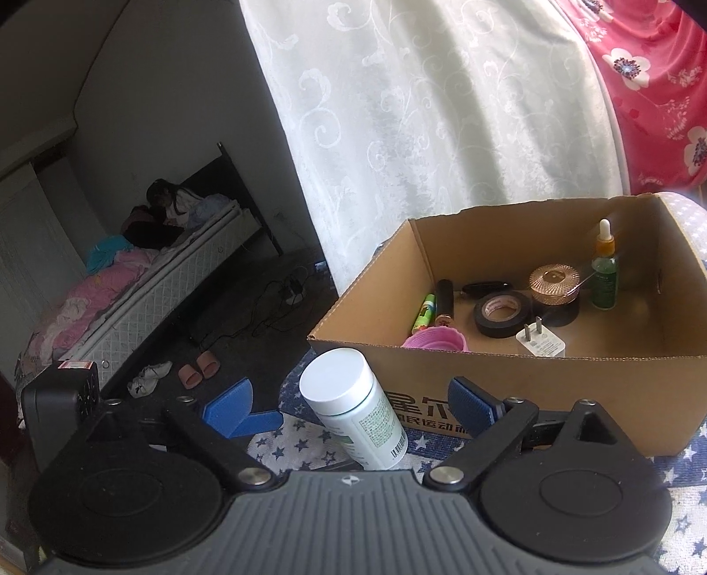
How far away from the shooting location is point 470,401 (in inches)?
4.03

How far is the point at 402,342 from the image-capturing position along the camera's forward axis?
14.59 inches

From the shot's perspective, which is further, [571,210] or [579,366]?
[571,210]

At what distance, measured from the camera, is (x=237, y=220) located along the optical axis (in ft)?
6.862

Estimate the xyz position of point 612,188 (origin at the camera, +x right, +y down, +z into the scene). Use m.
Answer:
(0.900, -0.391, 0.822)

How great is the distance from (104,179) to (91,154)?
1.191 feet

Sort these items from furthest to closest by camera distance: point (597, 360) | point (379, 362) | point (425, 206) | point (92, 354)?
point (92, 354), point (425, 206), point (379, 362), point (597, 360)

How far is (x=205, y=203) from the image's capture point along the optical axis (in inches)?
84.38

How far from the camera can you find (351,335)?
0.299m

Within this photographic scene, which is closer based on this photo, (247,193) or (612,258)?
(612,258)

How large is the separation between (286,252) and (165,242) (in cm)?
91.8

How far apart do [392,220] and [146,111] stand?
2613mm

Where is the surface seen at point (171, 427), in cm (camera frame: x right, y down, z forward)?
(-4.7, 3.3, 7.3)

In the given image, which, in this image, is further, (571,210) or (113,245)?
(113,245)

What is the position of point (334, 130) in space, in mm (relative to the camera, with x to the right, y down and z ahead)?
(-28, -292, 507)

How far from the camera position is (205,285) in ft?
6.247

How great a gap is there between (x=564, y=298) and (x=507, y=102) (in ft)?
2.712

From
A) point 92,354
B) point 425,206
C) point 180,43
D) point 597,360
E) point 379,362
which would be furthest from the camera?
point 180,43

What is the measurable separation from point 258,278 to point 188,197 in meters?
0.898

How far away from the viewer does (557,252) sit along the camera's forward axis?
0.304 meters

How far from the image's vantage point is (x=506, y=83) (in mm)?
751

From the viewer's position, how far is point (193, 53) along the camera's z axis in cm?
158.6

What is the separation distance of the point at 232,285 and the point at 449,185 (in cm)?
181.2
